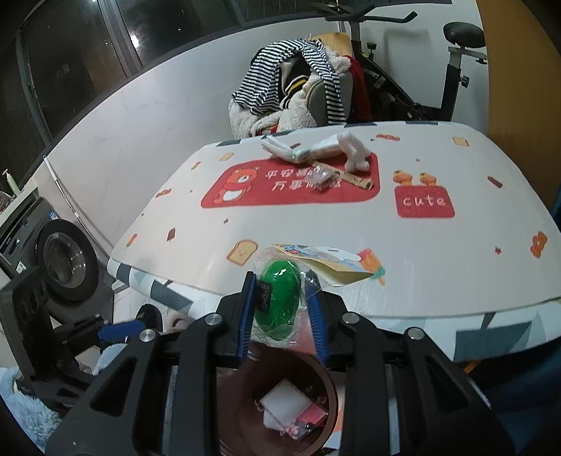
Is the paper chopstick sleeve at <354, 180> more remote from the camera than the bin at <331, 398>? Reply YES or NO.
YES

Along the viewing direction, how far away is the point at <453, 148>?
It's roughly 34.4 cm from the lens.

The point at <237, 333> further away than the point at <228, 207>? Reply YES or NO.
NO

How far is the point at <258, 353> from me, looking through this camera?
About 39.6 cm from the camera.

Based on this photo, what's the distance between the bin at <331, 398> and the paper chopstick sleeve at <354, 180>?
Just about 36.9 cm.

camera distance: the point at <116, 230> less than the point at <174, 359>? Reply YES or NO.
NO

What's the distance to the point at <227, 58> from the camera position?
I'd say 92.6 cm.

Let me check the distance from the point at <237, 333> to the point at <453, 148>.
I get 52.4 cm.

